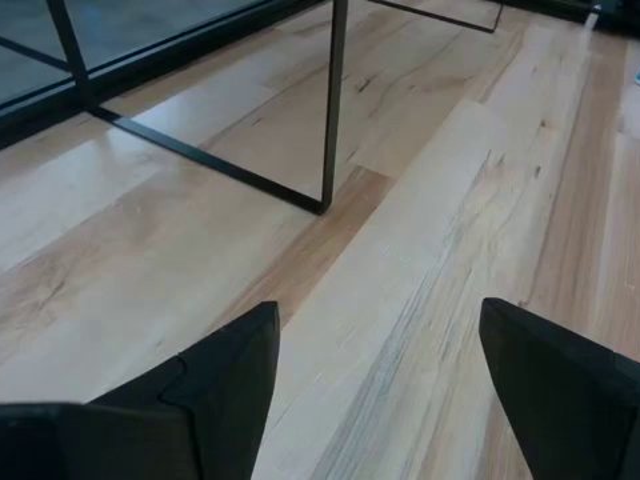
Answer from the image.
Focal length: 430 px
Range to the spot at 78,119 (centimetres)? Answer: 31.9 cm
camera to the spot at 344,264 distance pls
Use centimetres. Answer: 23.3 cm
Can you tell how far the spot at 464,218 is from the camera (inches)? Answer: 10.5 in
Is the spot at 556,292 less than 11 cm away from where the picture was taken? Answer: no
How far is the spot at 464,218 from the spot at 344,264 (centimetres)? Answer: 8.9 cm
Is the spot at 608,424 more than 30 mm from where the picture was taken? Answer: yes
